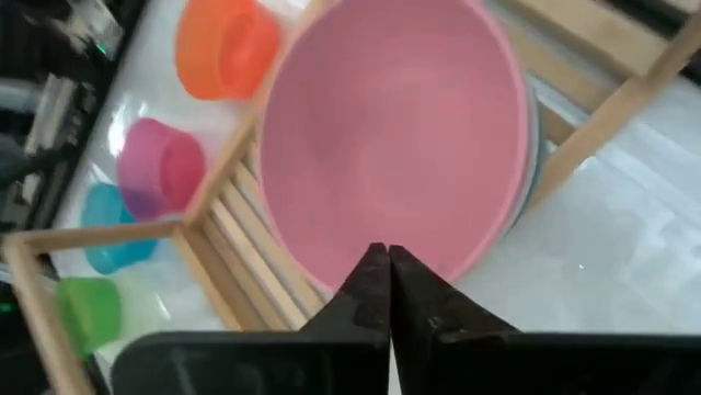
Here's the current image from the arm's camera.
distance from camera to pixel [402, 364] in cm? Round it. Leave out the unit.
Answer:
8
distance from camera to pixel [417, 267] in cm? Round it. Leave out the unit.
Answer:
9
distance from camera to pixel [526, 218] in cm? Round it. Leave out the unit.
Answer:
25
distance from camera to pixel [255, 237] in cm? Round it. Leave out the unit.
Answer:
38
